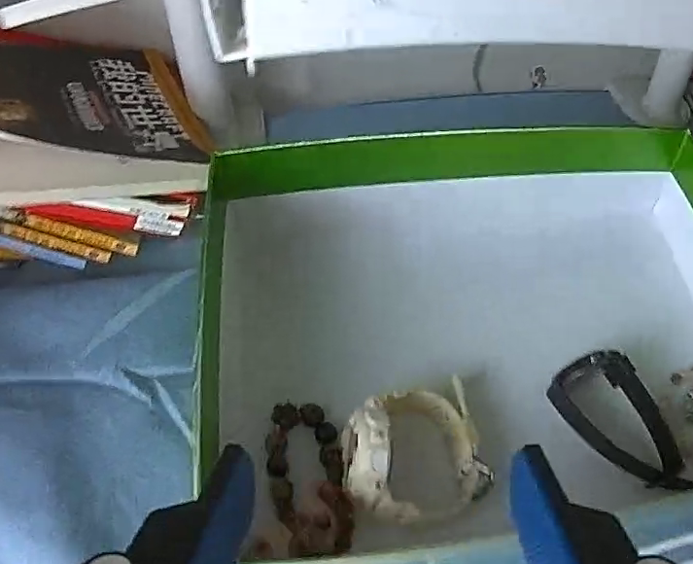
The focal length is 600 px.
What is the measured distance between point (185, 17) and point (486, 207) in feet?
0.686

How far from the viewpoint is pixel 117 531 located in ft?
0.835

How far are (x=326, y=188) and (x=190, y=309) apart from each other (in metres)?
0.102

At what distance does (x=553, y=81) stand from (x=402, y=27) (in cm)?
42.0

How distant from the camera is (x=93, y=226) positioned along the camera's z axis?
0.327m

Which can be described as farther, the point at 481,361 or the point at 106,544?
the point at 481,361

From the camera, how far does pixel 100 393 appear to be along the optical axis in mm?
299

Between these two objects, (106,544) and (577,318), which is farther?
(577,318)

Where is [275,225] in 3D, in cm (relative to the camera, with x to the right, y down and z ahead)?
(-3.9, -3.1, 32.5)

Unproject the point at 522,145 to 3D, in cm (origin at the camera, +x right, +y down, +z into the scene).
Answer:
(9.5, -7.5, 31.1)

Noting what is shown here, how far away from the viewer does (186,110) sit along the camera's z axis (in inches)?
14.66

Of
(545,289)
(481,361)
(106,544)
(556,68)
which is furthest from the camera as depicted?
(556,68)

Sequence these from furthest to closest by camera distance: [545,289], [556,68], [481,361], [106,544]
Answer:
[556,68] > [545,289] > [481,361] > [106,544]

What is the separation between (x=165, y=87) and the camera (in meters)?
0.380

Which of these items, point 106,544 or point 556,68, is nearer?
point 106,544

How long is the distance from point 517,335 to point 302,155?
0.147 meters

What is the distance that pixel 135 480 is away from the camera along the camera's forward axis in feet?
0.890

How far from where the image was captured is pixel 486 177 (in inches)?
12.96

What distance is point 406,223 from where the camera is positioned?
0.337 meters

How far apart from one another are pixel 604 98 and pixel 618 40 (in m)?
0.379

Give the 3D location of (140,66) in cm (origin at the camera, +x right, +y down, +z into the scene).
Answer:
(-14.4, -15.0, 38.1)

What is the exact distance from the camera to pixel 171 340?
0.317 m

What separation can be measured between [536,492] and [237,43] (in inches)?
4.47
